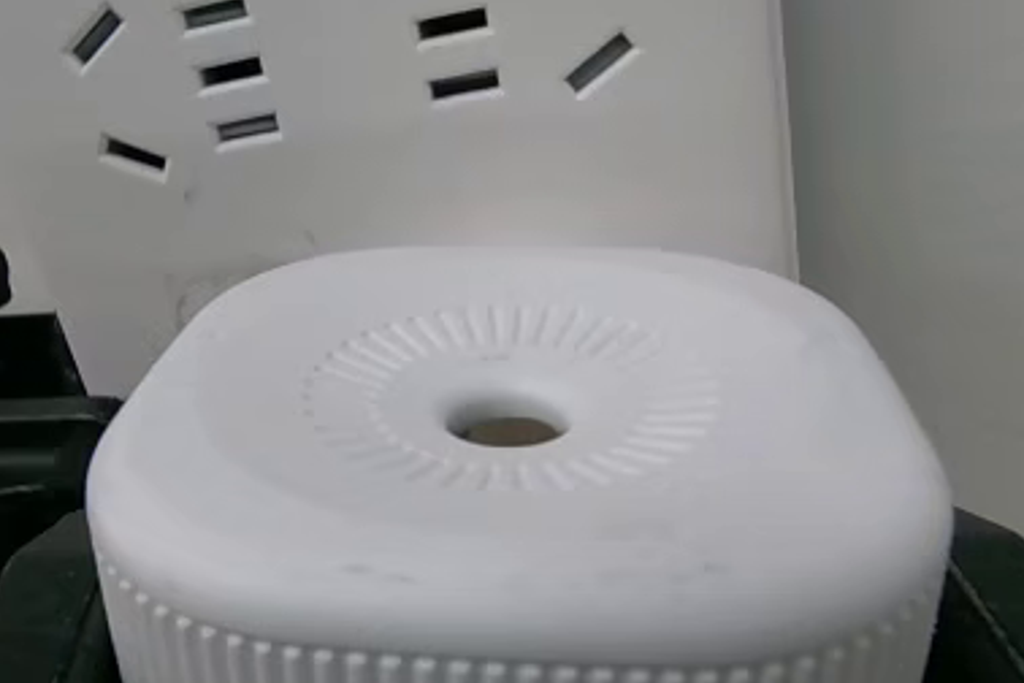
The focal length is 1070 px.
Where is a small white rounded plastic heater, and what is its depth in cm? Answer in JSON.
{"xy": [524, 565], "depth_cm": 5.9}
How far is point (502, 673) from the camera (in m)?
0.06
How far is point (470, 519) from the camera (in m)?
0.06
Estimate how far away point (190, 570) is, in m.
0.06
